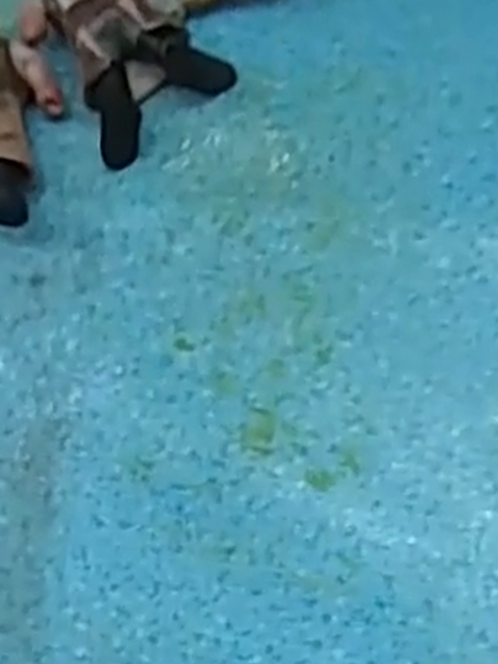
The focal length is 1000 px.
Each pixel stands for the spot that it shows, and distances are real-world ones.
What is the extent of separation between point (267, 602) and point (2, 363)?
0.302 feet

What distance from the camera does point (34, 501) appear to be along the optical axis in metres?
0.26

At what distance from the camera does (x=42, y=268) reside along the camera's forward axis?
27.1cm

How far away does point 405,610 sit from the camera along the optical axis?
22.5 cm

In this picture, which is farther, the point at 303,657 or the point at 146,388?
the point at 146,388

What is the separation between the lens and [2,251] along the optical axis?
275 mm

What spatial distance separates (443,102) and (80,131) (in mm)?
95

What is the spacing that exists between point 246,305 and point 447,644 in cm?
9.7

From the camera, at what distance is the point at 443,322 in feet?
0.80

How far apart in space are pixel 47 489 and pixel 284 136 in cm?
10.8

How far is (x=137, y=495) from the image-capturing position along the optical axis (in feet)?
0.82

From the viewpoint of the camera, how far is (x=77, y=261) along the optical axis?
27.0 centimetres

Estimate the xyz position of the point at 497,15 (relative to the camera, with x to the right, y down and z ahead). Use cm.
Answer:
(6.4, -8.0, 26.2)

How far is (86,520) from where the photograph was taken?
9.86 inches

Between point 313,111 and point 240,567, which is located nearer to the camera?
point 240,567

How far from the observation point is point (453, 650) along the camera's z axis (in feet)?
0.72

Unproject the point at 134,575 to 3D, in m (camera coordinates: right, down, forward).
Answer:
(-0.028, 0.060, 0.244)

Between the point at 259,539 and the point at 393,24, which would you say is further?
the point at 393,24

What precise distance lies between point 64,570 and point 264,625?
52mm

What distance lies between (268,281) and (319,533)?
2.57 inches

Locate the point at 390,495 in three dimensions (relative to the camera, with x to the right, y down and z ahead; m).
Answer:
(0.034, 0.039, 0.234)
